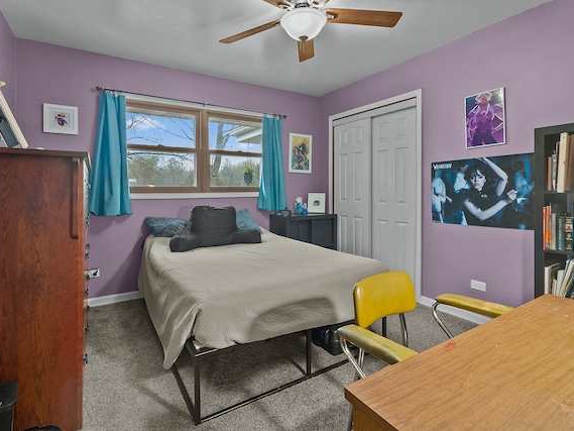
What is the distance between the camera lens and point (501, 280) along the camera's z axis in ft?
8.96

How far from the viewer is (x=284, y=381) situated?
6.36 feet

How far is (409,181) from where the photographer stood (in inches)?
136

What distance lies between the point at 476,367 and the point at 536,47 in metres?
2.76

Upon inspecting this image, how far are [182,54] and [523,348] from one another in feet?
11.4

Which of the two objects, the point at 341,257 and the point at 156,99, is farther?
the point at 156,99

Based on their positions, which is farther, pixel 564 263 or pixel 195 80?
pixel 195 80

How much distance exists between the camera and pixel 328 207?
458 centimetres

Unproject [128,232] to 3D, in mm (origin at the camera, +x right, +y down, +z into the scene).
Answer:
(-1727, 187, 3343)

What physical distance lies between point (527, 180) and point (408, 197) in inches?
43.1

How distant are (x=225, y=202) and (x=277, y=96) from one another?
1.65 m

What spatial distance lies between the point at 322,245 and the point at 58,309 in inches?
132

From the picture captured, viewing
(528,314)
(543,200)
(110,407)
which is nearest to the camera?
(528,314)

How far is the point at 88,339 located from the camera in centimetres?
245

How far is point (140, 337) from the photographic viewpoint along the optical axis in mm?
2498

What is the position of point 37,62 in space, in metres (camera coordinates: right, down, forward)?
(-2.35, -1.44, 2.87)

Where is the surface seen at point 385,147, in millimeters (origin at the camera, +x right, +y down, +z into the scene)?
(1161, -797, 3733)

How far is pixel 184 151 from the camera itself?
3680 millimetres

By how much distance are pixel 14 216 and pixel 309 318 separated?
1.58 m

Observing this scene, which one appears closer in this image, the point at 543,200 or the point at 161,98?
the point at 543,200

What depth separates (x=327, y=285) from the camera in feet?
6.85

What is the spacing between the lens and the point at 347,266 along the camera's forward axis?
2.29 meters

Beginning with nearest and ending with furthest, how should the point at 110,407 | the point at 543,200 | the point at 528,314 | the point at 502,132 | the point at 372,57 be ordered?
the point at 528,314 → the point at 110,407 → the point at 543,200 → the point at 502,132 → the point at 372,57
